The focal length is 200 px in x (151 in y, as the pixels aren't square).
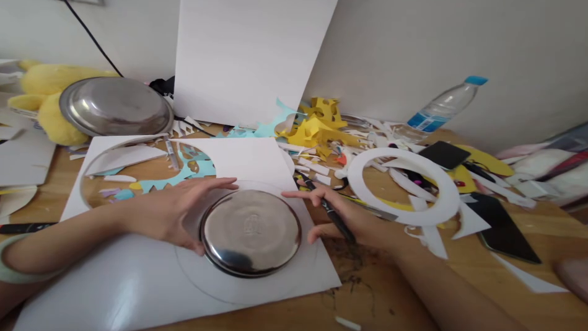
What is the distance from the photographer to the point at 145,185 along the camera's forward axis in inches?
10.99

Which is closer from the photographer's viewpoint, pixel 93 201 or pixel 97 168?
pixel 93 201

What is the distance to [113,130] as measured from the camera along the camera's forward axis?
0.283 metres

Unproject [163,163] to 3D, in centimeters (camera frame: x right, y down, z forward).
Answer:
(-23.9, -0.2, 31.9)

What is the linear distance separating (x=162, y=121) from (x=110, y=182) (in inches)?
7.25

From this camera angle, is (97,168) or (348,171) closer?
(97,168)

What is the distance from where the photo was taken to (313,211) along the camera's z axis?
0.328m

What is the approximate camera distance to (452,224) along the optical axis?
42.6 centimetres

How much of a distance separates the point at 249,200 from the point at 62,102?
1.249 ft

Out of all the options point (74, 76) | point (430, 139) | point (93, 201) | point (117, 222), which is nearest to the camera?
point (117, 222)

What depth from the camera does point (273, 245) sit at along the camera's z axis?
0.819 feet

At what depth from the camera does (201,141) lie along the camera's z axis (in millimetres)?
348

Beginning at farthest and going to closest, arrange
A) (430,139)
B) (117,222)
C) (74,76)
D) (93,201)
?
(430,139), (74,76), (93,201), (117,222)

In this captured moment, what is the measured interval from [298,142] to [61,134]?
0.422 metres

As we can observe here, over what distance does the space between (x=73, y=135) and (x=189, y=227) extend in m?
0.279

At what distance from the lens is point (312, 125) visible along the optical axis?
1.419 ft

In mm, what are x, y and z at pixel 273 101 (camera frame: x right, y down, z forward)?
(-45, -187, 417)

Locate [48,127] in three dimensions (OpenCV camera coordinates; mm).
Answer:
(-389, -78, 227)

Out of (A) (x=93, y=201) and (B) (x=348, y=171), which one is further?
(B) (x=348, y=171)

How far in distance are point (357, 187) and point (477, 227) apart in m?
0.204

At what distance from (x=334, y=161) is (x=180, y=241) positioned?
35.3 cm

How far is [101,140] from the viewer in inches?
10.11

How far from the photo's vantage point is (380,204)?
394 millimetres
